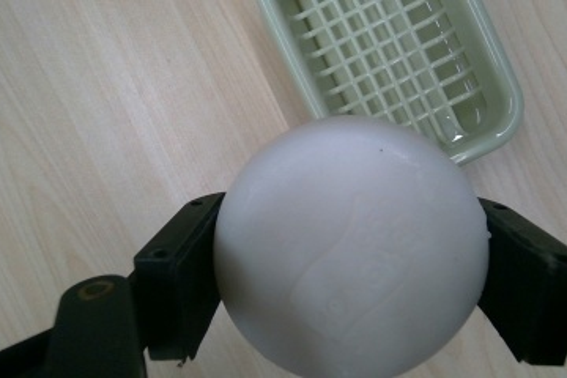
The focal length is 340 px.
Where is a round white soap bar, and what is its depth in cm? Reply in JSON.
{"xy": [352, 241], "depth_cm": 7.0}
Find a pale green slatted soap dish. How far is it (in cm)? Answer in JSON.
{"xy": [397, 60], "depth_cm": 16.5}
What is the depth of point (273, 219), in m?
0.072
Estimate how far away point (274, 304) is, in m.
0.075
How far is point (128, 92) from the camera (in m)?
0.186
